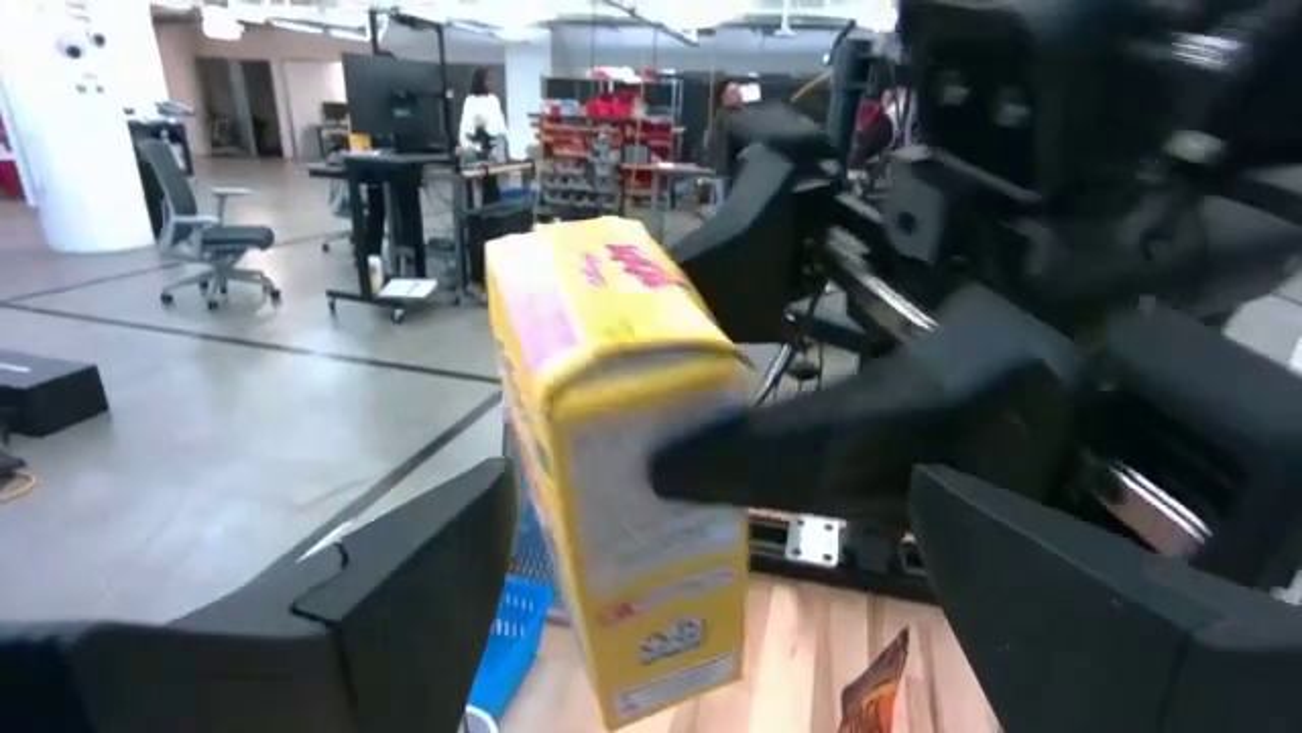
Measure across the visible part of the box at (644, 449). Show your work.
Physical span ≈ 13.1 cm
Endpoints: (574, 221), (717, 687)
Span in pixels = √((717 − 574)² + (687 − 221)²) = 487 px
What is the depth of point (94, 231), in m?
4.663
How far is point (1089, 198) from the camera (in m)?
0.144
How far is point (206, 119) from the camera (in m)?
5.293
